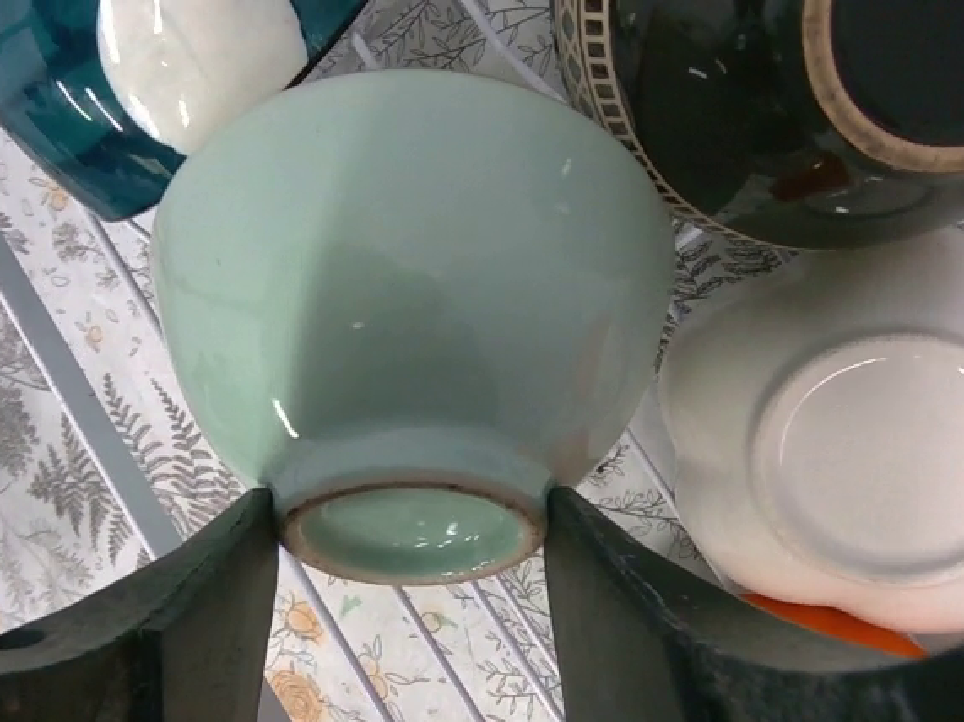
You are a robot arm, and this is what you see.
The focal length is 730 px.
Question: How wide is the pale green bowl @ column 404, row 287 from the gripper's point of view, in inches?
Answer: 3.8

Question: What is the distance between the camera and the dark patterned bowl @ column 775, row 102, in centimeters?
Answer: 11.2

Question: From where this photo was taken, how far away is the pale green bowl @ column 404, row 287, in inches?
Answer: 4.7

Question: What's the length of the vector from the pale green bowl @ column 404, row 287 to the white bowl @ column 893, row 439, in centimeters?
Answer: 10.3

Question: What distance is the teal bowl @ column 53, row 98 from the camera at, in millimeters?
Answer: 156

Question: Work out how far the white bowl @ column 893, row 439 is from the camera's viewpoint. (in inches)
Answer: 5.7

